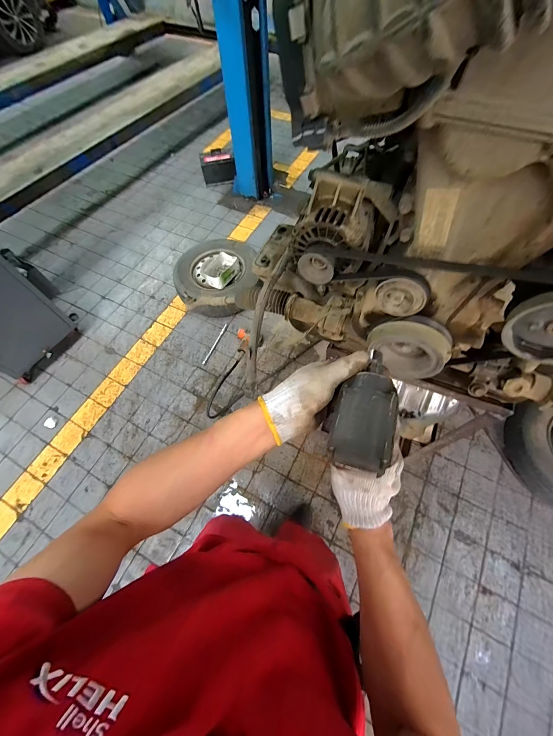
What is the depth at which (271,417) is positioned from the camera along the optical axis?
13.62 inches

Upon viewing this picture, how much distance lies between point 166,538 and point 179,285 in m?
1.459

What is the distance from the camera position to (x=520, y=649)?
3.781ft

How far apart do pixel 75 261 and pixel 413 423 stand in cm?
265.8

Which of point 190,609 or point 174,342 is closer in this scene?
point 190,609

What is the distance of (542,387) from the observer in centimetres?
59.0

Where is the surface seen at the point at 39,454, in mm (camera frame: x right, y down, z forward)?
(-1294, 472, 1587)

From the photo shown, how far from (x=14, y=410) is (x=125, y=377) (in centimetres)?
64.8

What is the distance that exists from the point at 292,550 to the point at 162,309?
5.910 feet

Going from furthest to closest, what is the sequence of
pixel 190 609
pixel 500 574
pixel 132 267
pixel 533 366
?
pixel 132 267, pixel 500 574, pixel 533 366, pixel 190 609

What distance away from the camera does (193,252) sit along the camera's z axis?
1997 millimetres

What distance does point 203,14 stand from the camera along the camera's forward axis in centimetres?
166.9

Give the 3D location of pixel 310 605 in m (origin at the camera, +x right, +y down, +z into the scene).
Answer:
(0.048, 0.338, 0.412)

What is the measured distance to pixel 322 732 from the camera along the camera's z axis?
238 millimetres

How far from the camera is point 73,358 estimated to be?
6.114 feet

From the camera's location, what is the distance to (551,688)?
109.8 cm

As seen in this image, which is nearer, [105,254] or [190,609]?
[190,609]

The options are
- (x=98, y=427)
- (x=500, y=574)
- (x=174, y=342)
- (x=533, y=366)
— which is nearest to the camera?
(x=533, y=366)

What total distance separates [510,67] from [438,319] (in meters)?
0.299

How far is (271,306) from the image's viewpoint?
70.3 cm

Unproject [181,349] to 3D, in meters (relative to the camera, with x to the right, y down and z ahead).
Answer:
(-0.609, -0.121, 1.858)

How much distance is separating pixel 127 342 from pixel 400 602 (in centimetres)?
196.1

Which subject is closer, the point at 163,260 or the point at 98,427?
the point at 98,427
